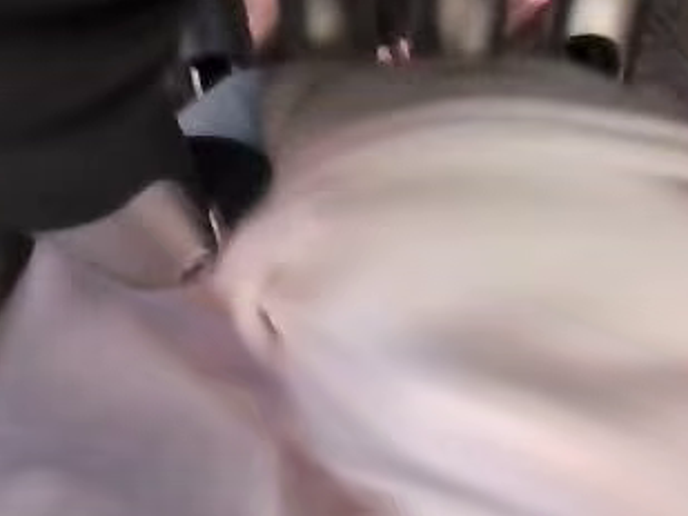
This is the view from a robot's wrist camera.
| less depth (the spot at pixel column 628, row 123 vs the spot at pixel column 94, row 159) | the spot at pixel column 94, row 159 |
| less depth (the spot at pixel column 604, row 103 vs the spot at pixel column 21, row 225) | the spot at pixel column 21, row 225 |
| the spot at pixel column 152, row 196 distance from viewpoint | 3.2 inches |
